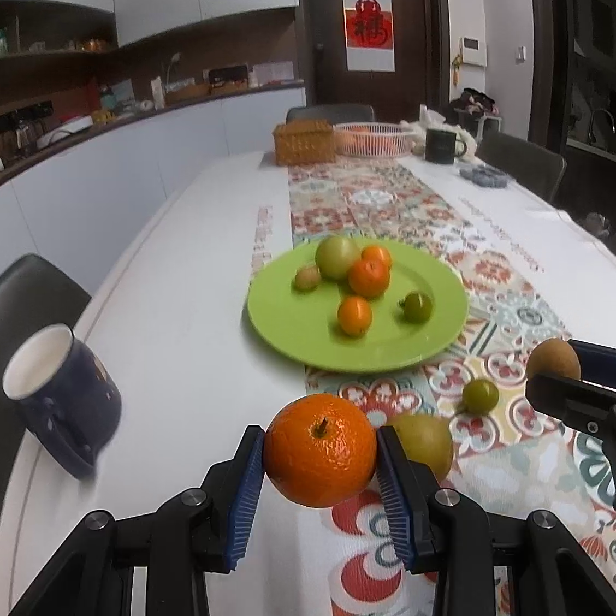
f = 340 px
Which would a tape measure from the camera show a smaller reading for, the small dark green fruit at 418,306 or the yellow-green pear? the yellow-green pear
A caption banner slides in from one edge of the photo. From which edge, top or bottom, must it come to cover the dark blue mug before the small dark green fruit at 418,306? bottom
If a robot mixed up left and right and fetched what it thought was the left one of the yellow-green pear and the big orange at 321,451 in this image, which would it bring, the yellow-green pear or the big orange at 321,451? the yellow-green pear
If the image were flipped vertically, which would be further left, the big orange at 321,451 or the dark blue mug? the dark blue mug
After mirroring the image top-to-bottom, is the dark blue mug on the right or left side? left
